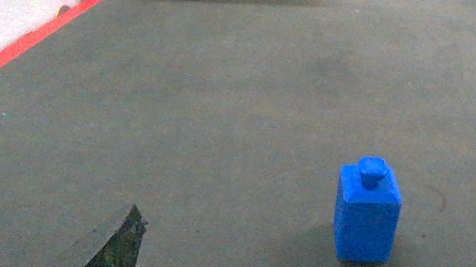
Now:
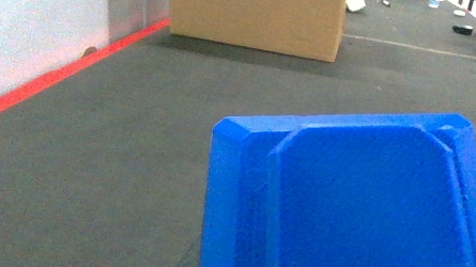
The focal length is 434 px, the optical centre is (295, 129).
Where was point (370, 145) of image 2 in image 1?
moved
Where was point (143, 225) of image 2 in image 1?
[166, 147]
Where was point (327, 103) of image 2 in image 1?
[311, 29]
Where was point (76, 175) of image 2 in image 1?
[88, 115]
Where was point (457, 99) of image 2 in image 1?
[432, 13]
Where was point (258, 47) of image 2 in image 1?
out of view
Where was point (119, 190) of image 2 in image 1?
[134, 122]
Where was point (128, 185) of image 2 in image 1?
[141, 117]
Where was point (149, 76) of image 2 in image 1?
[131, 25]
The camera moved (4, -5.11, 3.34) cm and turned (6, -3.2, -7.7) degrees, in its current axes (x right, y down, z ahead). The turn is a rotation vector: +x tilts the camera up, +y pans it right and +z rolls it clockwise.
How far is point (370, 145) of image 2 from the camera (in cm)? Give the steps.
Match in image 1: it moved, so can't triangulate
Depth by eye ≈ 6.7 cm
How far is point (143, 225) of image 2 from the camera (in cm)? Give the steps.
Match in image 1: (166, 147)
Lens distortion: small
Without the rotation = (166, 147) rotated by (-6, 3.2, 7.7) degrees = (187, 176)
Shift in y = 176 − 225 = -49 px
Pixels from centre = 176 − 129 = 47 px
Depth = (focal length × move down − pixels from centre × move ahead) ÷ shift = (434 × (-5.11) − 47 × 3.34) ÷ (-49) = (-2217.74 − 156.98) ÷ (-49) = -2374.72 ÷ (-49) = 48.5 cm
